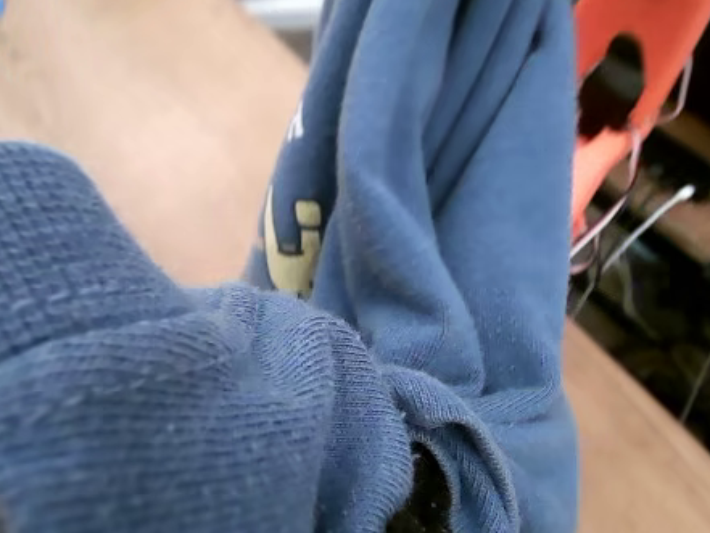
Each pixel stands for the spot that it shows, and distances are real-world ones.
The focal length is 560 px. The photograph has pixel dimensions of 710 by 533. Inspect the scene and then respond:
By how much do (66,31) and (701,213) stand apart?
28.33 inches

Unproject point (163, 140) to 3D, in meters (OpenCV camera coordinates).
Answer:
(-0.173, -0.114, 0.491)

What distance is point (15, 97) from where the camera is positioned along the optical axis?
1.645 ft

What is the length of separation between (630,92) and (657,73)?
14mm

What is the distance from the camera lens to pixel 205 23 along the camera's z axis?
625 millimetres

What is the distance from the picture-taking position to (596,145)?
30.4cm

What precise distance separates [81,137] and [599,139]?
1.362 ft

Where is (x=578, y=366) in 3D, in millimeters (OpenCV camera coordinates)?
(154, 69, 402)

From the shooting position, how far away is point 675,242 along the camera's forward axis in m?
0.637

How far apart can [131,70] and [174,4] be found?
0.140m

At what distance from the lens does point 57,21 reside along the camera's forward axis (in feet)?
1.926

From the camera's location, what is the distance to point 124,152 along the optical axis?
476mm

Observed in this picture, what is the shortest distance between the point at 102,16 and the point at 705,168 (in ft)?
2.306

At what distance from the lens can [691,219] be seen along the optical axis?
0.639m

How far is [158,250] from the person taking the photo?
1.367ft

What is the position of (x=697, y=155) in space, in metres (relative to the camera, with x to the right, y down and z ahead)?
(0.393, -0.128, 0.673)

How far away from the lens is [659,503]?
0.354 metres
